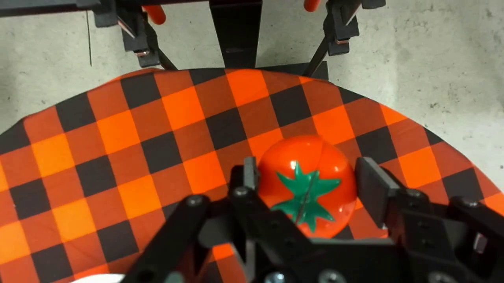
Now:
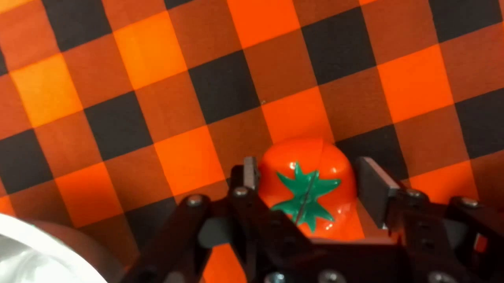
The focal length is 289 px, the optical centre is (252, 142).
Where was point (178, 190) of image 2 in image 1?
[221, 256]
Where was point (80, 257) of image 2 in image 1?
out of view
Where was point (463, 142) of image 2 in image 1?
hidden
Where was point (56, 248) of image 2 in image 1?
out of view
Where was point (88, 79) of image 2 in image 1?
[167, 189]
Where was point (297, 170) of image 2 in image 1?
moved
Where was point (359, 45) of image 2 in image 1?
hidden
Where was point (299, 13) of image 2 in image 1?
hidden
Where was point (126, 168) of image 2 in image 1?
hidden
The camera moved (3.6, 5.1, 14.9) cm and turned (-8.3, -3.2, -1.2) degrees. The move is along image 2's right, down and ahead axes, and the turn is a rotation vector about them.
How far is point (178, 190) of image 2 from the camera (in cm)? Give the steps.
Same point in image 1: (221, 256)
Lens distortion: small
With the camera's turn undone = (221, 256) rotated by (8.3, 3.2, 1.2) degrees = (236, 209)
Shift in x = 236 − 178 = 58 px
Pixels from centre = 236 − 252 = -16 px
Depth = (focal length × move right − pixels from centre × move ahead) / shift = (289 × 3.6 − (-16) × 14.9) / 58 = (1040.4 − (-238.4)) / 58 = 1278.8 / 58 = 22.0 cm
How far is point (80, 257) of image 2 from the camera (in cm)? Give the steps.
Same point in image 1: out of view, so can't triangulate
Depth by eye ≈ 13.9 cm
